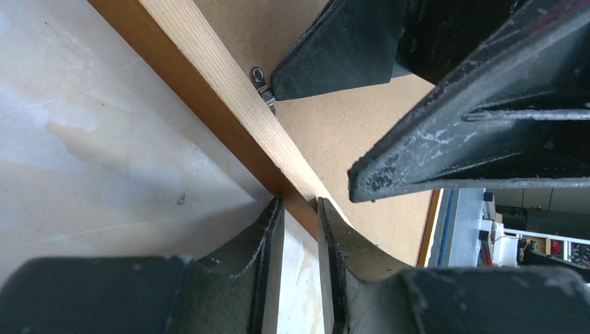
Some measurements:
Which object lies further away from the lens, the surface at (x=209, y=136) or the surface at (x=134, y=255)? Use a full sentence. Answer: Depth comparison of the surface at (x=209, y=136) and the surface at (x=134, y=255): the farther is the surface at (x=209, y=136).
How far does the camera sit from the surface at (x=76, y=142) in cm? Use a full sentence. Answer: The distance between the lens and the surface at (x=76, y=142) is 8.3cm.
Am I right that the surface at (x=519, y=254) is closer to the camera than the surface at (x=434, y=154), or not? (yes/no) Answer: No.
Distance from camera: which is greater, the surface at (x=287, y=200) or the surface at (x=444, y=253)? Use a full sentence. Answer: Of the surface at (x=287, y=200) and the surface at (x=444, y=253), the one sitting further away is the surface at (x=444, y=253).
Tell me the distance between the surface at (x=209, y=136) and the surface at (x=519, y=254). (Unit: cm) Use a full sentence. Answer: The distance separating the surface at (x=209, y=136) and the surface at (x=519, y=254) is roughly 132.2cm.
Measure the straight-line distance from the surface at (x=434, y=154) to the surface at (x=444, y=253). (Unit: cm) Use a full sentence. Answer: distance from the surface at (x=434, y=154) to the surface at (x=444, y=253) is roughly 47.8cm
